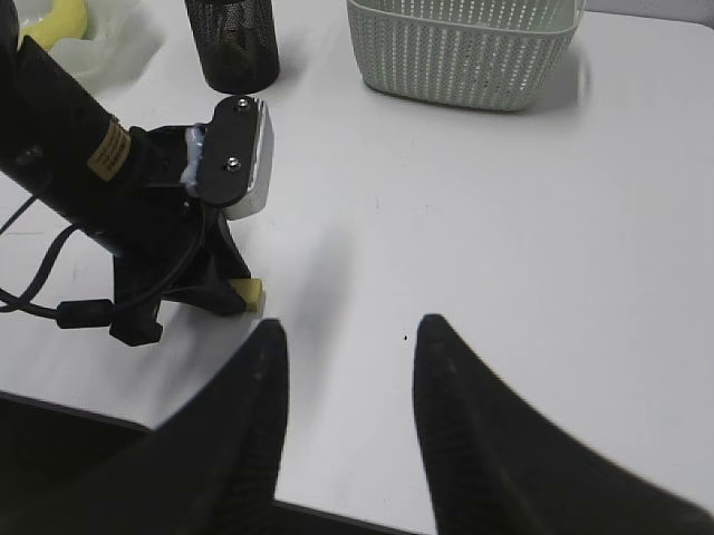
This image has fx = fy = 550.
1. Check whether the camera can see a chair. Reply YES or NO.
NO.
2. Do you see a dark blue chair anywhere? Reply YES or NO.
NO.
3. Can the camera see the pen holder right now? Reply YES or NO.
YES.
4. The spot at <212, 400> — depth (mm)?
84 millimeters.
